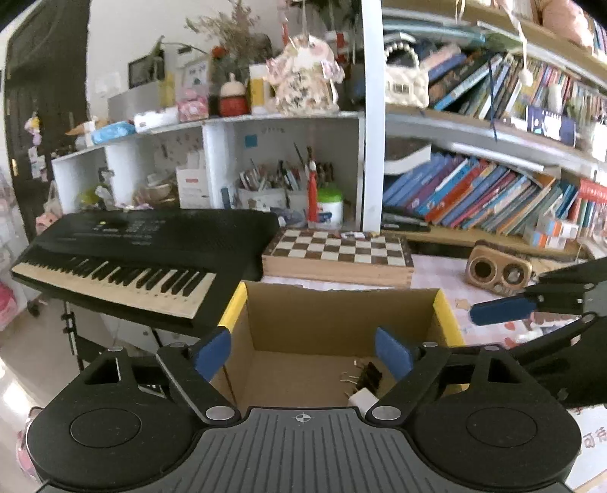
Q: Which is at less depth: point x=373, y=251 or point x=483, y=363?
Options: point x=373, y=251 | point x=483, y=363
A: point x=483, y=363
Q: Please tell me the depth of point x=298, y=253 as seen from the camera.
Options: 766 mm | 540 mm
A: 540 mm
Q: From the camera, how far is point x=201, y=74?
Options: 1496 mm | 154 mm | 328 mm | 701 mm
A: 701 mm
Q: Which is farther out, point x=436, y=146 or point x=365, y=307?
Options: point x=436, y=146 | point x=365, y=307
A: point x=436, y=146
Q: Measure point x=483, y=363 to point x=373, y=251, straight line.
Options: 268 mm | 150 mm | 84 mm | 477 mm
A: 477 mm
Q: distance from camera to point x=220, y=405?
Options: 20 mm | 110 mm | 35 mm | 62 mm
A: 62 mm
